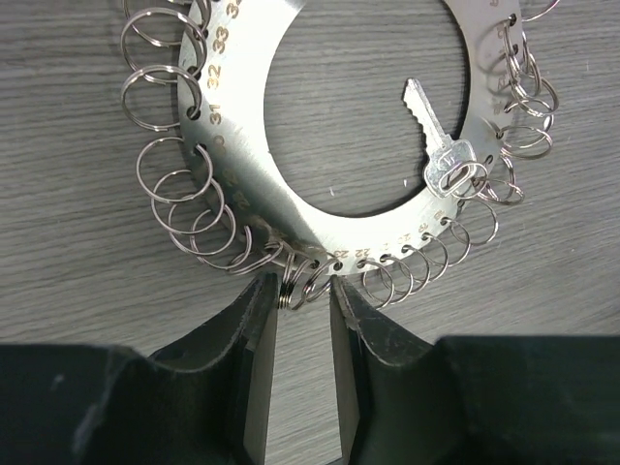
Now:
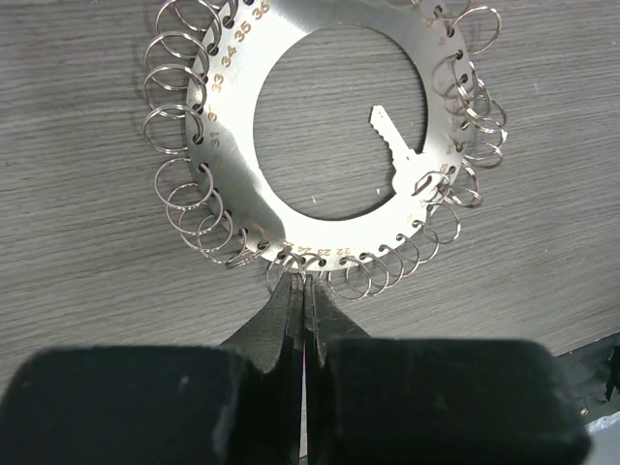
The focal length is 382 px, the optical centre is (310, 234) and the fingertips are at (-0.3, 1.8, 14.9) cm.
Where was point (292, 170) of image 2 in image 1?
[308, 155]
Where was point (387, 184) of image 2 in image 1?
[417, 175]
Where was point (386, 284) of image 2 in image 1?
[410, 289]
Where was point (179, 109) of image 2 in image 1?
[170, 72]
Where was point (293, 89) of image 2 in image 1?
[314, 53]
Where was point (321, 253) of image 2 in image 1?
[337, 255]
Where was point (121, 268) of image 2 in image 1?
[94, 275]
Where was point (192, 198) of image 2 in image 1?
[184, 188]
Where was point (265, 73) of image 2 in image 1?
[283, 30]
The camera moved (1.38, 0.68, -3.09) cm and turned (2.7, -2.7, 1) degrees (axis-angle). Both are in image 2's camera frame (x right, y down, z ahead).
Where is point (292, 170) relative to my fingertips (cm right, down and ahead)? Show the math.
Same point in image 1: (308, 155)
Lens distortion: small
With the camera's turn undone = (308, 155) rotated by (-2.7, 2.7, -1) degrees = (325, 173)
Parallax in x = 325 - 292 = 33 px
Pixels from centre = 325 - 310 = 15 px
Depth = (focal length * move right - pixels from centre * move ahead) / parallax = (382 * 1.38 - 15 * (-3.09)) / 33 = (527.16 - (-46.35)) / 33 = 573.51 / 33 = 17.4 cm
Right of the camera = (x - centre x) * depth / focal length = (292 - 310) * 17.4 / 382 = -0.8 cm
Down from the camera = (y - centre y) * depth / focal length = (170 - 234) * 17.4 / 382 = -2.9 cm
From the fingertips = (right, down, depth) - fingertips = (-0.8, -2.9, 17.4) - (-0.3, 1.8, 14.9) = (-0.5, -4.7, 2.5) cm
Between the fingers? no
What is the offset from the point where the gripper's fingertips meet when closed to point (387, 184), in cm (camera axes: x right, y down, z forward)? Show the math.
Same point in image 1: (417, 175)
Lens distortion: small
With the camera's turn undone = (417, 175) rotated by (-2.7, 2.7, -1) degrees = (435, 191)
Parallax in x = 435 - 387 = 48 px
Pixels from centre = 435 - 310 = 125 px
Depth = (focal length * move right - pixels from centre * move ahead) / parallax = (382 * 1.38 - 125 * (-3.09)) / 48 = (527.16 - (-386.25)) / 48 = 913.41 / 48 = 19.0 cm
Right of the camera = (x - centre x) * depth / focal length = (387 - 310) * 19.0 / 382 = 3.8 cm
Down from the camera = (y - centre y) * depth / focal length = (184 - 234) * 19.0 / 382 = -2.5 cm
From the fingertips = (right, down, depth) - fingertips = (3.8, -2.5, 19.0) - (-0.3, 1.8, 14.9) = (4.1, -4.3, 4.1) cm
Between the fingers? no
